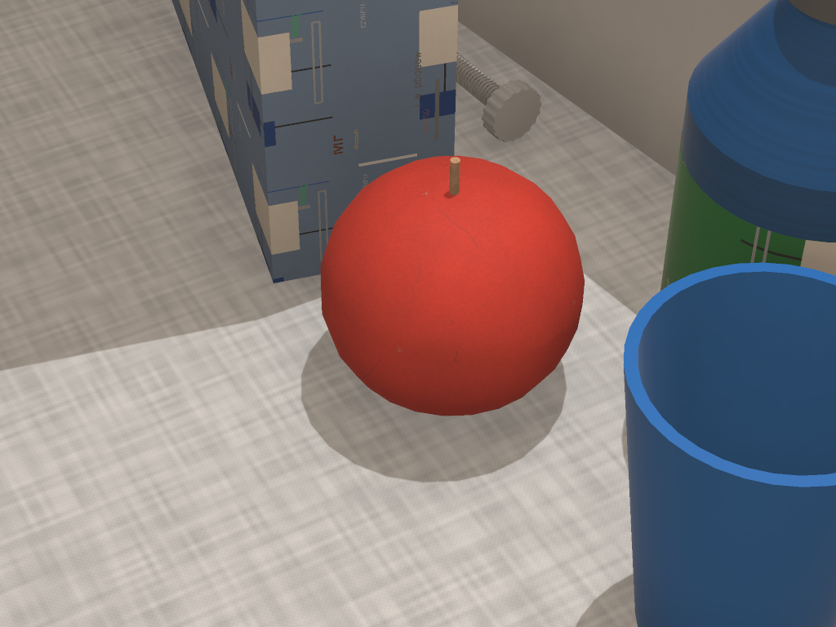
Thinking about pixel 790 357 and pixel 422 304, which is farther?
pixel 422 304

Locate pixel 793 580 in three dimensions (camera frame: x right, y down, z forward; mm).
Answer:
(79, 57, 387)

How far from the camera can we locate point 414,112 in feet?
1.635

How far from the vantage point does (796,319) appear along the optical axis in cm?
41.2

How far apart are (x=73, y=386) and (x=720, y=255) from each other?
7.15 inches

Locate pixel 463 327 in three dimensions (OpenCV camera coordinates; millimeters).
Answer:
(11, 4, 447)

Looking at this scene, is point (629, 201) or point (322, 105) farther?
point (629, 201)

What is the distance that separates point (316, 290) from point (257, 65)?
7.7cm

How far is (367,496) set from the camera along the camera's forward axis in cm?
46.8

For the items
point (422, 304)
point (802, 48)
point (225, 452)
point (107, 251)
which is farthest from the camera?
point (107, 251)

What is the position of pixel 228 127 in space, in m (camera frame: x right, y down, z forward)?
(-0.058, -0.056, 0.554)

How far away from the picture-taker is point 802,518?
1.208 ft

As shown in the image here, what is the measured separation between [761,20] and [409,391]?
12.7 centimetres

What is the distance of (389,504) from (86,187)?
0.517 feet

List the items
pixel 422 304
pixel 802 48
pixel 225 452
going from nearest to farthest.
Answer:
pixel 802 48 < pixel 422 304 < pixel 225 452

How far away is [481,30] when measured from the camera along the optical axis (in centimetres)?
61.5

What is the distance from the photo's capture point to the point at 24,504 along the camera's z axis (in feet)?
1.527

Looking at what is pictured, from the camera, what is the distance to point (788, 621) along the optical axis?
400mm

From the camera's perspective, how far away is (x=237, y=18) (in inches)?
19.47

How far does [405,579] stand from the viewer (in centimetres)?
44.9

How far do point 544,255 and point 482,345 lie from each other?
28 mm

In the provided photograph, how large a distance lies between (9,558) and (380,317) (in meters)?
0.110
